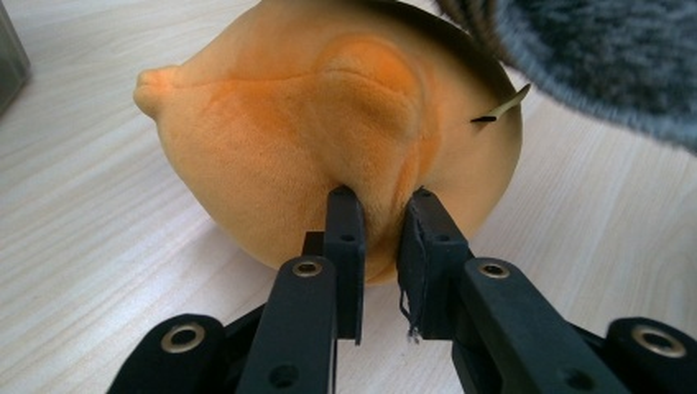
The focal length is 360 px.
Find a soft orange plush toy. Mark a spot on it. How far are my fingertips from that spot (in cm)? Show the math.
Where the fingertips would meet: at (380, 217), depth ≈ 11.2 cm
Soft orange plush toy: at (329, 96), depth ≈ 8.8 cm
Ahead = object depth − fingertip depth = 8.8 − 11.2 = -2.4 cm
Right of the fingertips ≈ -1.5 cm
Down from the fingertips ≈ -3.1 cm
Straight-line distance = √(ahead² + right² + down²) = √((-2.4)² + (-1.5)² + (-3.1)²) = 4.2 cm
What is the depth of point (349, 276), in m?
0.078
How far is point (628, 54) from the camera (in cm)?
7.9
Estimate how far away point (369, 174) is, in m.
0.093
